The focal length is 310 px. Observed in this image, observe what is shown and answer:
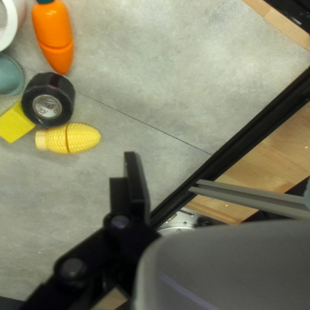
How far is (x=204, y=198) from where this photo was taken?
477 mm

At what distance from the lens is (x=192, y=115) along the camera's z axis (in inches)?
15.10

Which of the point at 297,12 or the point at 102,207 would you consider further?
the point at 102,207

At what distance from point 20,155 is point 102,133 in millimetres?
122

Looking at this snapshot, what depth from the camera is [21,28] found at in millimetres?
293

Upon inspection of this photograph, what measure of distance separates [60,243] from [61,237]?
2.1 centimetres

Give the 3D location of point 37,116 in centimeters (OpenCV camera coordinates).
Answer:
(-13.0, -4.3, 33.0)

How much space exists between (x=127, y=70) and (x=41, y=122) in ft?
0.368

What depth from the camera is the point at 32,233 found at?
1.755ft

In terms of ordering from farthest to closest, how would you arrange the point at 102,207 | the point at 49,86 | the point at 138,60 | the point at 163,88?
1. the point at 102,207
2. the point at 163,88
3. the point at 138,60
4. the point at 49,86

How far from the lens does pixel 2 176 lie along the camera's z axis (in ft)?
1.415

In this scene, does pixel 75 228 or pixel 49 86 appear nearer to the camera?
pixel 49 86

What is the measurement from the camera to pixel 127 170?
0.128 m

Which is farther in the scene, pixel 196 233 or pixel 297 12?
pixel 297 12

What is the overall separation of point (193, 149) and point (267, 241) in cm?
34.3

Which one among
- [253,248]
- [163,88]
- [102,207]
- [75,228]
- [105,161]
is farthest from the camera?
[75,228]

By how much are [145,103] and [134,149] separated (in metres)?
0.074

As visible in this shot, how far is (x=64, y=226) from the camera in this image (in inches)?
20.62

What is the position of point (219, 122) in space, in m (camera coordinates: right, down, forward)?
(0.078, -0.040, 0.394)

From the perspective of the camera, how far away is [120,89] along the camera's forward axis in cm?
34.9

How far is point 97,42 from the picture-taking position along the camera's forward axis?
311mm

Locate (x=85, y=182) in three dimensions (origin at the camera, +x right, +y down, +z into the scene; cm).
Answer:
(-10.3, 4.0, 45.1)

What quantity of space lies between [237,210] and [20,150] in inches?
13.29
